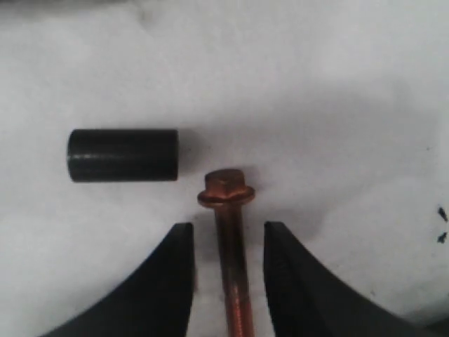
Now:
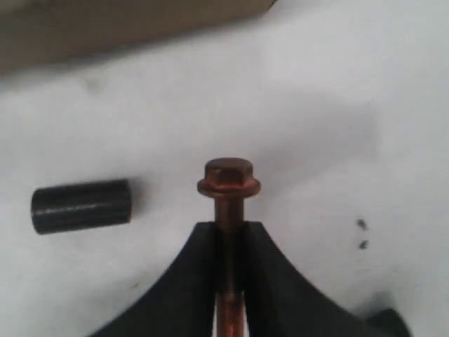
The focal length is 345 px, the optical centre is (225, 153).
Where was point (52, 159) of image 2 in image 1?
[93, 99]
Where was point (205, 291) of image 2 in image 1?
on the gripper
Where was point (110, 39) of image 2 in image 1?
out of view
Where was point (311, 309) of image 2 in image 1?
on the gripper
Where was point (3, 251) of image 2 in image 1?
[32, 197]
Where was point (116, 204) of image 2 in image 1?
[162, 158]
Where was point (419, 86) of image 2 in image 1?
out of view
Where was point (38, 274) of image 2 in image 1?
[68, 226]
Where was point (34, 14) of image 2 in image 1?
out of view
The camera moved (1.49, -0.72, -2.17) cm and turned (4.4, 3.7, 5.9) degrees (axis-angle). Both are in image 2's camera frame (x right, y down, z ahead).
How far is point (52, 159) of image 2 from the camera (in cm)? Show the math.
Same point in image 1: (93, 99)
Lens distortion: small
With the camera's turn undone = (93, 99) rotated by (-4.4, -3.7, -5.9) degrees = (64, 140)
Disparity in y = 140 - 159 = -19 px
Pixels from centre = 140 - 153 = -13 px
Depth = (focal length * move down - pixels from centre * move ahead) / disparity = (345 * (-0.72) - (-13) * (-2.17)) / (-19) = (-248.4 - 28.21) / (-19) = -276.61 / (-19) = 14.6 cm
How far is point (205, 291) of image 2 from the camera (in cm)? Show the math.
Same point in image 1: it moves with the camera, so can't triangulate
Depth ~ 7.9 cm
